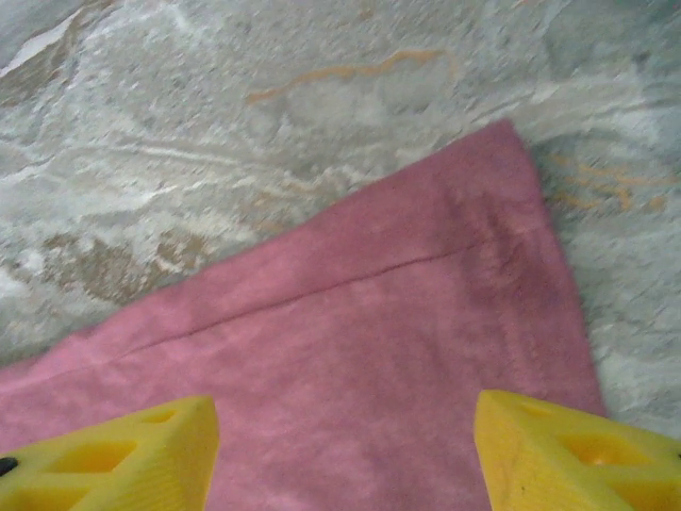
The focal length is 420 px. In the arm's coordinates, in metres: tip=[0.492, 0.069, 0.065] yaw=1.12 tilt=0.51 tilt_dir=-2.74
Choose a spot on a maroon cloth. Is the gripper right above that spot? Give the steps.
Maroon cloth: pixel (344, 343)
Spot straight below the gripper: (399, 350)
Error right in the image ~ -0.019 m
Error up in the image ~ 0.000 m
Image right, in the arm's axes = (cos(yaw), sin(yaw)) = (cos(1.12), sin(1.12)) = (0.436, 0.900)
Image up, in the arm's axes = (-sin(yaw), cos(yaw)) = (-0.900, 0.436)
Move = error right * image right + error up * image up = -0.019 * (0.436, 0.900) + 0.000 * (-0.900, 0.436) = (-0.008, -0.017) m
Target = tip + move = (0.492, 0.069) + (-0.008, -0.017) = (0.484, 0.052) m
Distance to move = sqrt((-0.008)**2 + (-0.017)**2) = 0.019 m
Lined up (within 0.02 m)? 0.019 < 0.02, so yes
